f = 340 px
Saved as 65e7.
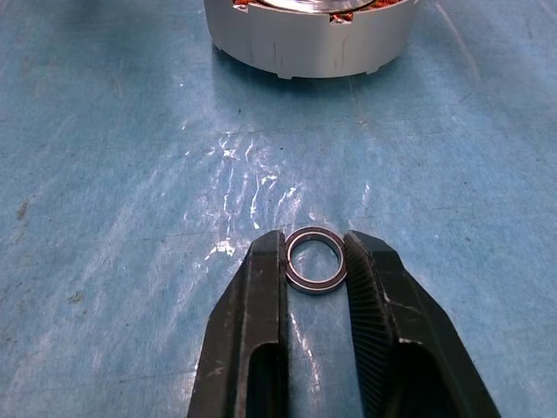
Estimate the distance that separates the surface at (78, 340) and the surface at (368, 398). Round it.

roughly 8 centimetres

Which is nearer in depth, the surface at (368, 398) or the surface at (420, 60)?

the surface at (368, 398)

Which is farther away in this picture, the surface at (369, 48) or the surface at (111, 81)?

the surface at (111, 81)

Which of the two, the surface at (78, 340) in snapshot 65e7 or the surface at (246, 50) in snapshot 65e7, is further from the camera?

the surface at (246, 50) in snapshot 65e7

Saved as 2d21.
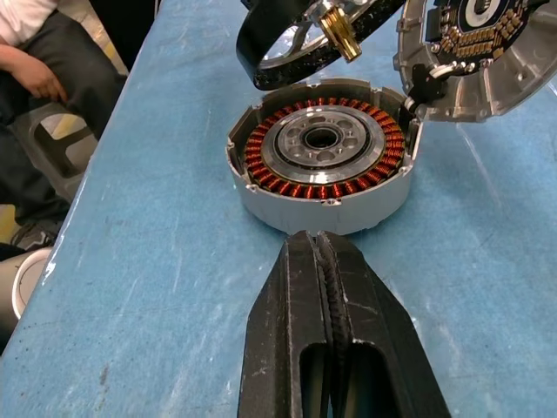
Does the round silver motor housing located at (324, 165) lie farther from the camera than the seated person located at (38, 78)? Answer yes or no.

no

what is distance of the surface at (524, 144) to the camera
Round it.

roughly 18 centimetres

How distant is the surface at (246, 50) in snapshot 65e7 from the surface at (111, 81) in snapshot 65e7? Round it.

roughly 6 centimetres

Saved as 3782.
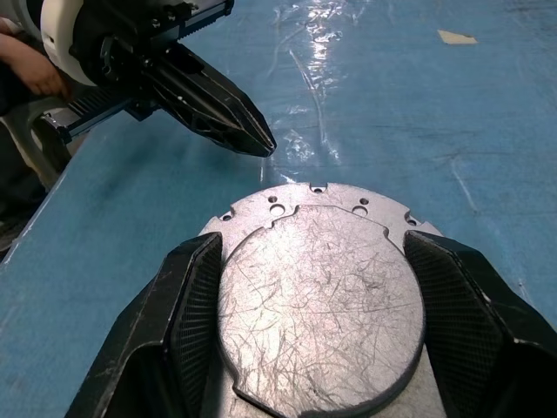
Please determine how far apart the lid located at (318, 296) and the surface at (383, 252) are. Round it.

roughly 2 centimetres

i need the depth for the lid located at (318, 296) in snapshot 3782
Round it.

roughly 8 centimetres

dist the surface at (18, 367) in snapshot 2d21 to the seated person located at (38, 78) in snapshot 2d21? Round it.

roughly 93 centimetres

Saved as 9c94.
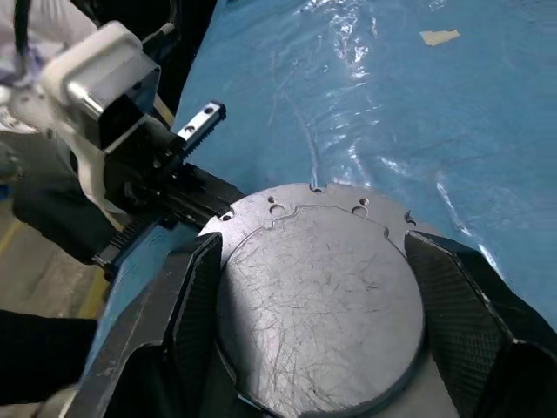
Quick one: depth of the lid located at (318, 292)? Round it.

roughly 9 centimetres

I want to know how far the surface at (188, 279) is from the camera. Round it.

roughly 8 centimetres

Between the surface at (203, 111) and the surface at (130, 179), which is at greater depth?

the surface at (203, 111)

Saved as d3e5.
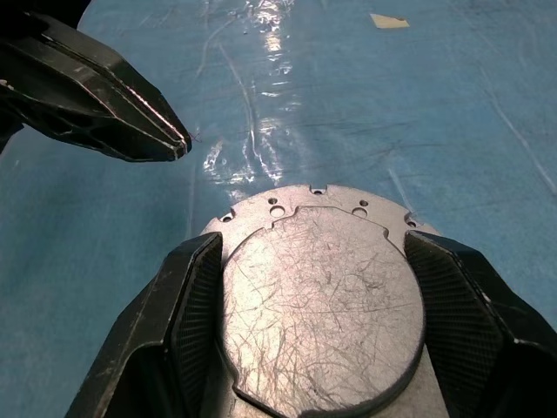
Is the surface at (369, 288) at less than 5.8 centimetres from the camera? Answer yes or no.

no

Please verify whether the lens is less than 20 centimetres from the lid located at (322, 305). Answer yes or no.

yes

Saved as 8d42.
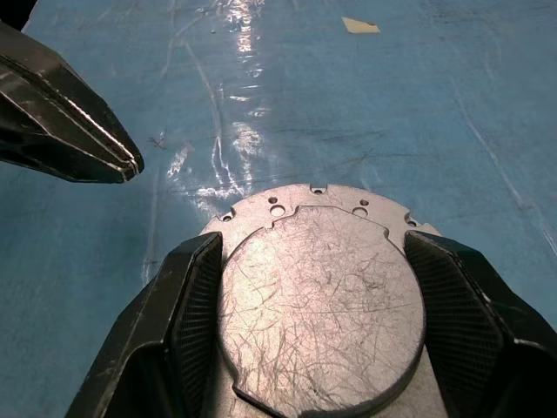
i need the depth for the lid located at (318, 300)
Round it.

roughly 8 centimetres

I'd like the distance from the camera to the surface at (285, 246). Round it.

roughly 10 centimetres

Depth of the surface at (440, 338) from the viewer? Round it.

roughly 8 centimetres

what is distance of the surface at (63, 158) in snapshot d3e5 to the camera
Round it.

roughly 21 centimetres

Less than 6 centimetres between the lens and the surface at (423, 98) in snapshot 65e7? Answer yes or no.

no

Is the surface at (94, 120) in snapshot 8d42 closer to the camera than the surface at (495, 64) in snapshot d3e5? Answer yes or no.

yes

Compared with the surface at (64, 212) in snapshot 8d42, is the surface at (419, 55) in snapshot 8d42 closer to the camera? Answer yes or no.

no

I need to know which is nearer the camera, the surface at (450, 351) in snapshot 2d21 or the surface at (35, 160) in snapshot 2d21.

the surface at (450, 351) in snapshot 2d21

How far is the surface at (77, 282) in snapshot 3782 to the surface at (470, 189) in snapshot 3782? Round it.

roughly 20 centimetres

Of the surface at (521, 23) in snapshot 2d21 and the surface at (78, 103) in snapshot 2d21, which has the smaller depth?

the surface at (521, 23) in snapshot 2d21

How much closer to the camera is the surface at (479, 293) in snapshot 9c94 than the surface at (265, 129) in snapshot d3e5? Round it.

14 centimetres

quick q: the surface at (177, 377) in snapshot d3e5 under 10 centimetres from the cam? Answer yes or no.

yes

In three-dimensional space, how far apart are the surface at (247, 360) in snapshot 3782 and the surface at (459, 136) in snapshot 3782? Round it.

roughly 18 centimetres

